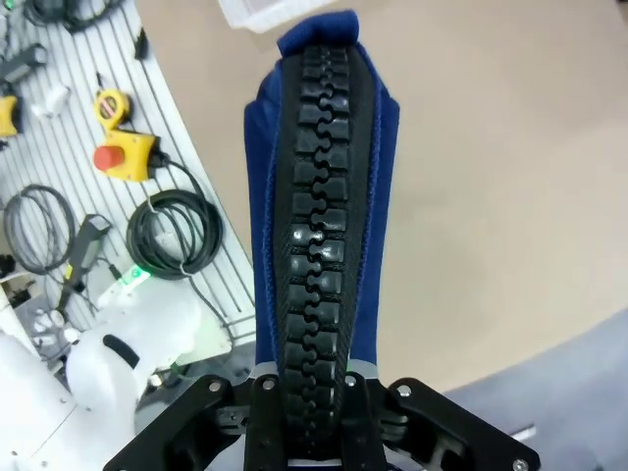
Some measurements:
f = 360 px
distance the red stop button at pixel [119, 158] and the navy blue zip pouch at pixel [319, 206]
49.7 cm.

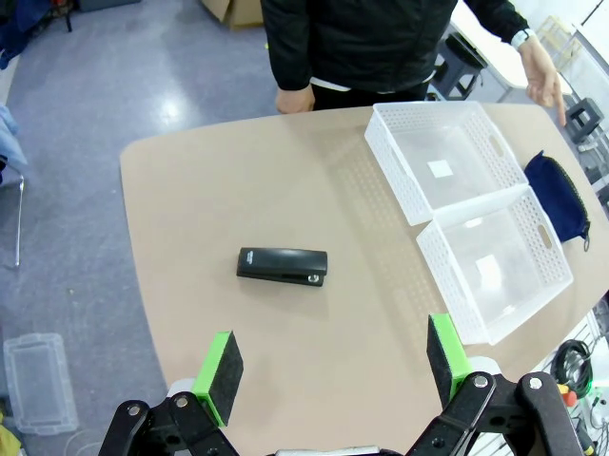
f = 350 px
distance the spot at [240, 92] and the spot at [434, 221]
159.7 cm.

